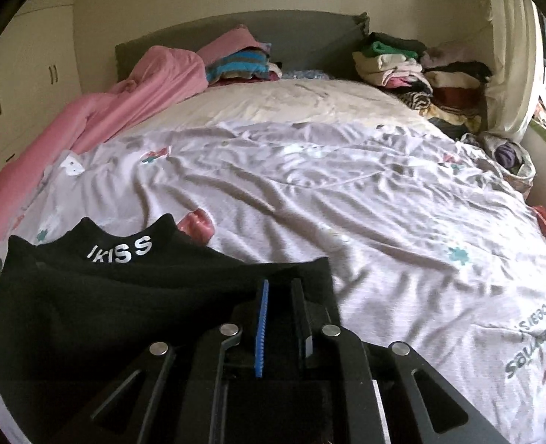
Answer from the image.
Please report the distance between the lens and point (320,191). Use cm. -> 26.6 cm
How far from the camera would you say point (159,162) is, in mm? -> 366 mm
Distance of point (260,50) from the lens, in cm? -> 118.1 cm
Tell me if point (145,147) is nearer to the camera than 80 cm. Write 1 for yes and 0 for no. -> 1
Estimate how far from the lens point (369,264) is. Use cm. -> 18.2 cm
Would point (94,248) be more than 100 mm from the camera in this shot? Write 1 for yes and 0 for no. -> 1
